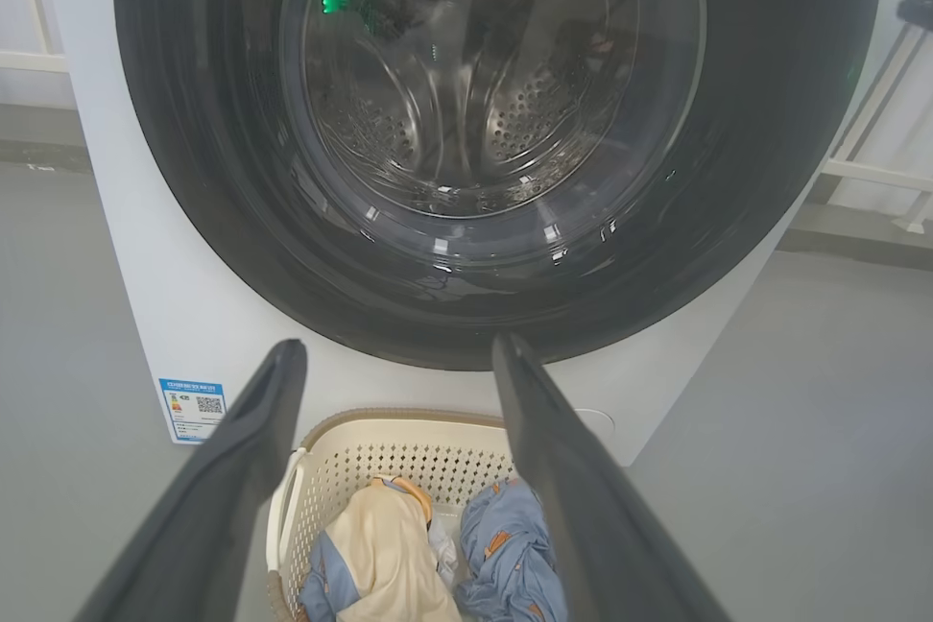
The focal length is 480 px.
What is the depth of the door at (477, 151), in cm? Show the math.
Real size ≈ 45.3 cm
Endpoints: (152, 151), (824, 151)
Apparent size = 824 - 152 = 672 px
Distance from the camera = focal length × real size / apparent size = 480 × 45.3 / 672 = 32.4 cm
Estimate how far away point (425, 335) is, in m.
0.415
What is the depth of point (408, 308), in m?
0.405
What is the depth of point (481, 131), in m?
0.399
